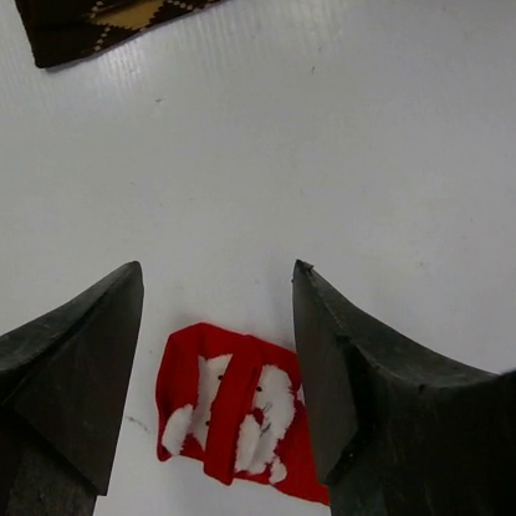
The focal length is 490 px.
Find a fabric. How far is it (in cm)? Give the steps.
Location: (229, 388)
Edges: (235, 478), (262, 340)
Size in pixels = sqrt((262 - 235)^2 + (478 - 340)^2) = 141 px
True size: about 7.5 cm
Depth = focal length * true size / size in pixels = 490 * 7.5 / 141 = 26.1 cm
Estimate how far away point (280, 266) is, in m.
0.263
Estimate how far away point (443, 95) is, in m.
0.242
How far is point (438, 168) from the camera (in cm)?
24.8
